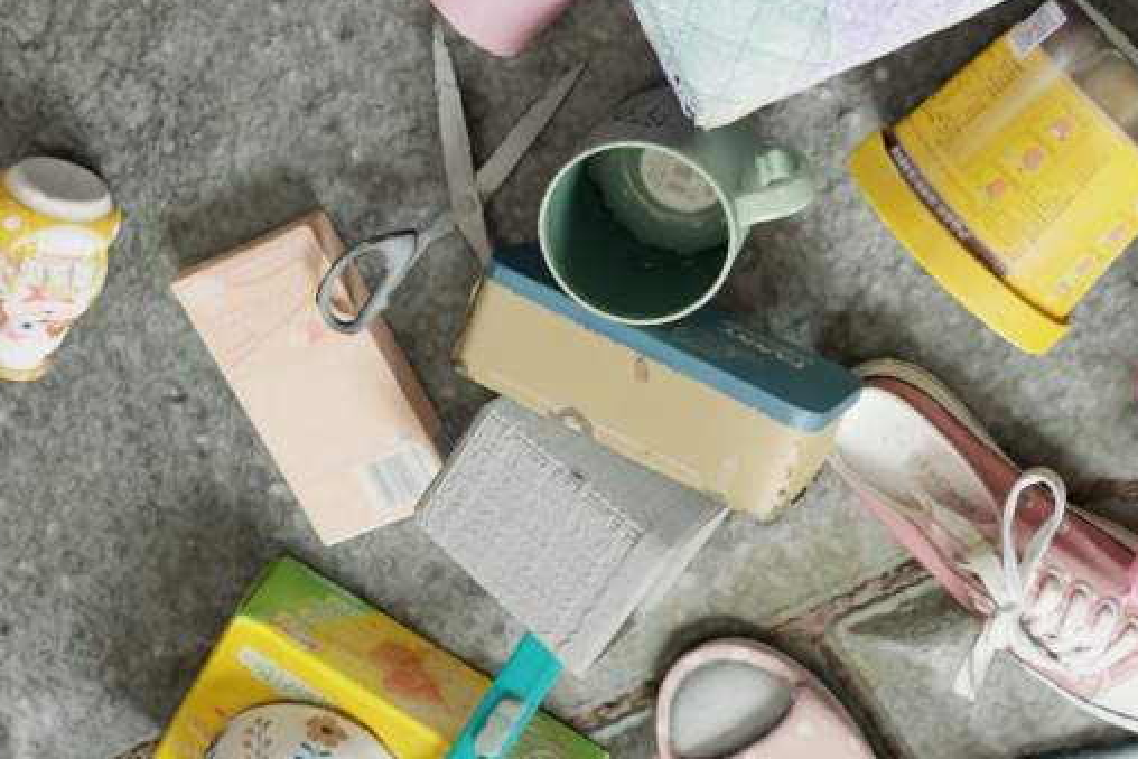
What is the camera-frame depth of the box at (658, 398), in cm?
91.8
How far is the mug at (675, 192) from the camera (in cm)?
89.5
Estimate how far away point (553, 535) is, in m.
0.93
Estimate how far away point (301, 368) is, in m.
1.01
